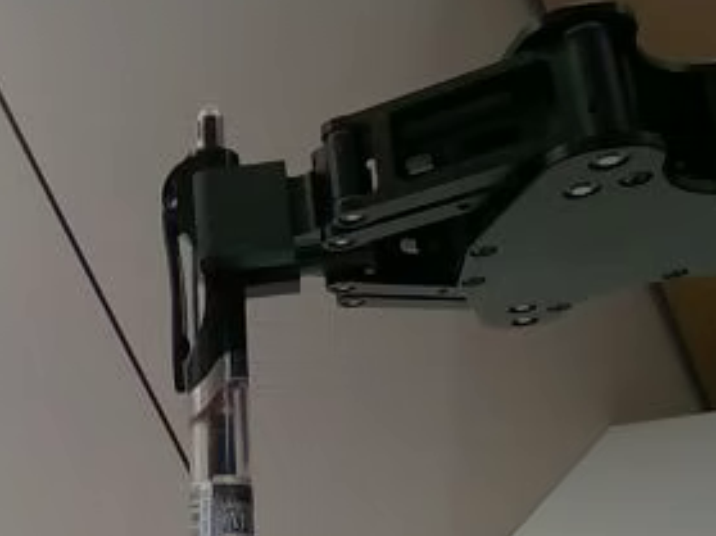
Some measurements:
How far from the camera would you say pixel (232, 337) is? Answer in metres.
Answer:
The camera sees pixel (232, 337) at a depth of 0.186 metres.
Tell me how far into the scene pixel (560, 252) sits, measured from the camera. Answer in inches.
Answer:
From the viewpoint of this photo, pixel (560, 252) is 7.9 inches away.
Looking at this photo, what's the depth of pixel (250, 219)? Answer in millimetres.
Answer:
Measured from the camera, pixel (250, 219) is 188 millimetres away.
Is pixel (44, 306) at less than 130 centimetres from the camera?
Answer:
yes
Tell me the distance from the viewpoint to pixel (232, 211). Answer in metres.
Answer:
Looking through the camera, pixel (232, 211) is about 0.188 metres away.
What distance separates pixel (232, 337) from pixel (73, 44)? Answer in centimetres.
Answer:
The segment joining pixel (232, 337) and pixel (73, 44) has a length of 47.3 centimetres.
